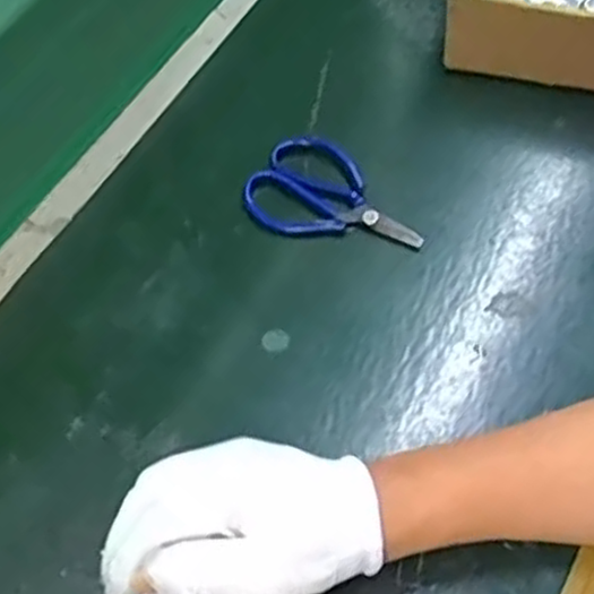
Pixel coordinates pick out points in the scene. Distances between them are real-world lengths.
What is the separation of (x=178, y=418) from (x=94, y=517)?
0.237 feet

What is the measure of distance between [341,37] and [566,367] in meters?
0.32

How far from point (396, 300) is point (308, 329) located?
0.196 feet

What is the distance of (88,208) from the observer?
56.7 centimetres

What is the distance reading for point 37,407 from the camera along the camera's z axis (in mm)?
510

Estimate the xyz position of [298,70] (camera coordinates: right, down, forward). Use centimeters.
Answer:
(0.1, -17.7, 63.9)

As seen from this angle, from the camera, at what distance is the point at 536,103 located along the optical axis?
1.966ft

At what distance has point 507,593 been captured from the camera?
1.404ft

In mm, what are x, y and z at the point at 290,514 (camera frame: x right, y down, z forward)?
(-3, 103, 388)

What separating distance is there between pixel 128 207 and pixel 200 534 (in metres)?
0.27

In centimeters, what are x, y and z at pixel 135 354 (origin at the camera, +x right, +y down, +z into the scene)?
(-10.1, 3.6, 51.9)

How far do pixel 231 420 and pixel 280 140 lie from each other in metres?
0.21

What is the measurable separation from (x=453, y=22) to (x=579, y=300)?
0.22m

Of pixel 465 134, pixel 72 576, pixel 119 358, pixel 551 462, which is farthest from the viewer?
pixel 465 134

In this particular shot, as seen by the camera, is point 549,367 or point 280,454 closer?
point 280,454

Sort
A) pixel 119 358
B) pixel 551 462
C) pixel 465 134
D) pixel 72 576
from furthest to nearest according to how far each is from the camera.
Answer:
1. pixel 465 134
2. pixel 119 358
3. pixel 72 576
4. pixel 551 462

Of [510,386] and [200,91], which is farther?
[200,91]

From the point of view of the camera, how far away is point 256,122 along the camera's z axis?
612mm

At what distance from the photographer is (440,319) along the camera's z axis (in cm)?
51.3

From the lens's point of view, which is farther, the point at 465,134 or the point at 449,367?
the point at 465,134

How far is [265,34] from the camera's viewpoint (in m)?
0.66

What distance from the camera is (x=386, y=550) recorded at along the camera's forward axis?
0.40 metres

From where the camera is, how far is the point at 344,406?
0.49m
